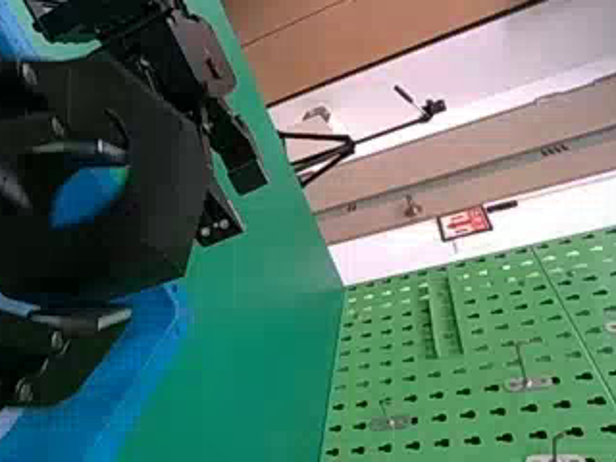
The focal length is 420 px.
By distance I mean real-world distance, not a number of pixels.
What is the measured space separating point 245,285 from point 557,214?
108.9cm

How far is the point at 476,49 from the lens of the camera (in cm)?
254.6

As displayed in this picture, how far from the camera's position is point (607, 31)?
235.3 centimetres

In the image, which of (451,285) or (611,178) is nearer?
(451,285)

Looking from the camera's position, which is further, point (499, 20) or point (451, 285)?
point (499, 20)

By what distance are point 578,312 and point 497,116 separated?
171.5 cm

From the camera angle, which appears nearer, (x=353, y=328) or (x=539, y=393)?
(x=539, y=393)

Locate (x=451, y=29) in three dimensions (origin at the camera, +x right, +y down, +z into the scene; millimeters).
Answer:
(780, -1097, 2268)

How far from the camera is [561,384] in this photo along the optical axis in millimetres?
705

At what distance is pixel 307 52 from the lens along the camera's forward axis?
8.099ft

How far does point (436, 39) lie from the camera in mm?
2327

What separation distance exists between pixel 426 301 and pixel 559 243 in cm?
35.8

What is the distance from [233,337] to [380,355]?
0.429 metres

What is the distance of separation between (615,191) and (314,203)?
1.266 m

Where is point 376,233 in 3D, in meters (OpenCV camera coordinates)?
(0.271, 0.012, 1.667)

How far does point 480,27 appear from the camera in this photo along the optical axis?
8.135ft

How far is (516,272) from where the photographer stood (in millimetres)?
991

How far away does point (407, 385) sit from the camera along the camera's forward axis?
0.826 m

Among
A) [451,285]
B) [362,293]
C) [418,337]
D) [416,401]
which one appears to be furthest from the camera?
[362,293]

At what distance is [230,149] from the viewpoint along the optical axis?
0.327 m

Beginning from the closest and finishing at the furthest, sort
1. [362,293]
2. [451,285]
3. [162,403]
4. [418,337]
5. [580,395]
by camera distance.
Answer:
[162,403] < [580,395] < [418,337] < [451,285] < [362,293]

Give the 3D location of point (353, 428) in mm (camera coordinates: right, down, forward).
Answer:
(86, 378, 789)

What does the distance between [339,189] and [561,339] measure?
4.923ft
